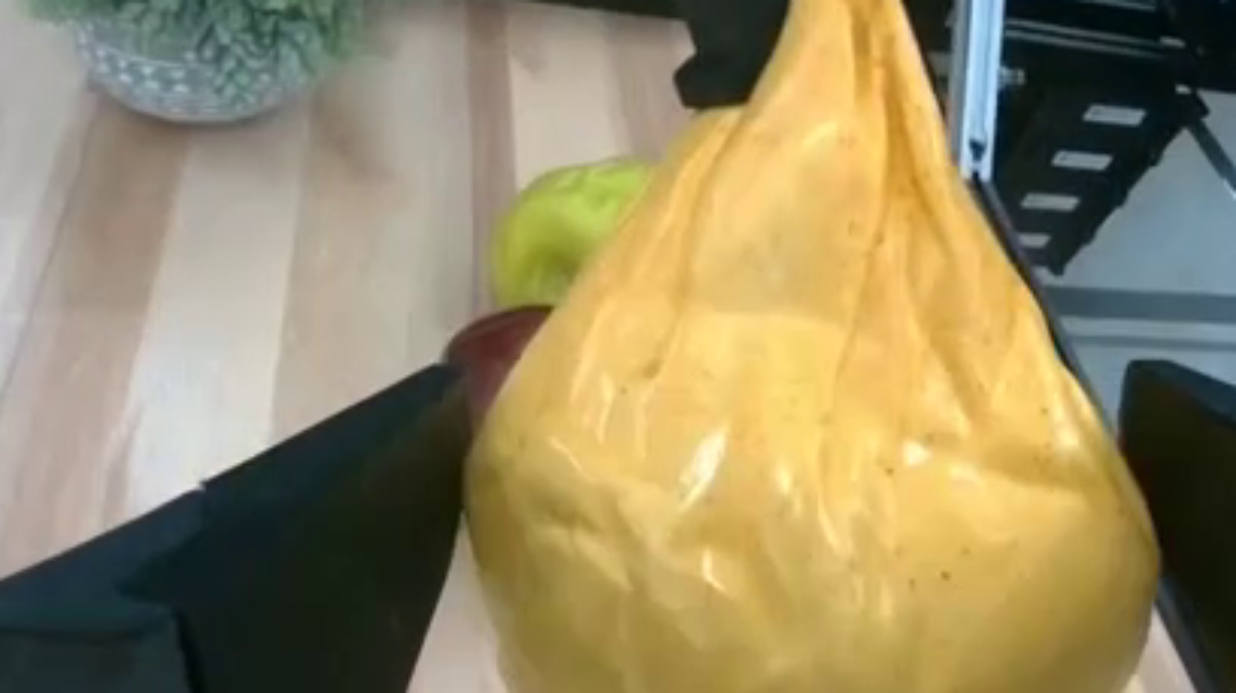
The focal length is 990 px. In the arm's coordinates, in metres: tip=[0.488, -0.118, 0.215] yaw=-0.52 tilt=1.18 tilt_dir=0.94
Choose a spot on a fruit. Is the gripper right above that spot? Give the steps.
Fruit: at (807, 452)
Going straight down, the gripper lands at: (812, 407)
Offset right in the picture ≈ -0.009 m
Offset up in the picture ≈ -0.020 m
Picture right, in the arm's axes = (cos(yaw), sin(yaw)) = (cos(-0.52), sin(-0.52)) = (0.868, -0.497)
Picture up, in the arm's axes = (-sin(yaw), cos(yaw)) = (0.497, 0.868)
Move = offset right · picture right + offset up · picture up = -0.009 · (0.868, -0.497) + (-0.020) · (0.497, 0.868) = (-0.018, -0.013) m
Goal = tip + move = (0.488, -0.118) + (-0.018, -0.013) = (0.470, -0.131) m
Length of the move = √((-0.018)² + (-0.013)²) = 0.022 m
Lined up (within 0.02 m)? 0.022 ≥ 0.02, so no
